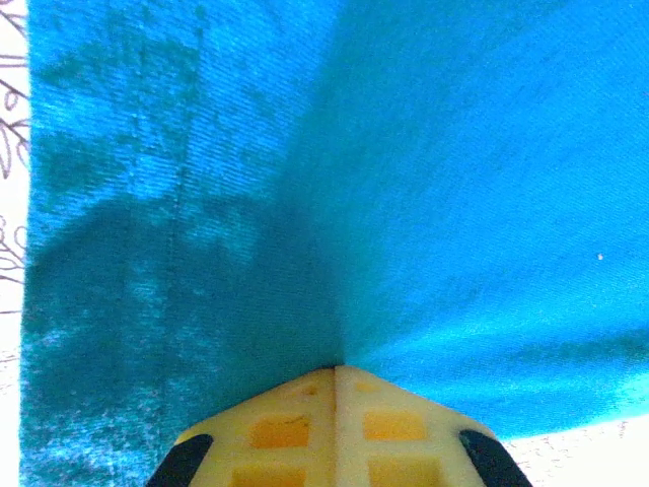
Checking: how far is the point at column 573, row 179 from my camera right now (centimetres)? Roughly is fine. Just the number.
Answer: 9
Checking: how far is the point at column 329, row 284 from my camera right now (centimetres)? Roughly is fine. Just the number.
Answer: 8
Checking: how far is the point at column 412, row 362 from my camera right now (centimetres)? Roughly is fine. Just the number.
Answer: 10
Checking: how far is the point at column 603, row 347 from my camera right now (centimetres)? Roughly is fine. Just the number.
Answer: 12
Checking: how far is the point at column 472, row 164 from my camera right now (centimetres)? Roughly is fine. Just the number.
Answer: 8
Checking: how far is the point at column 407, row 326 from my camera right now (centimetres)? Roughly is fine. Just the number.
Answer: 9
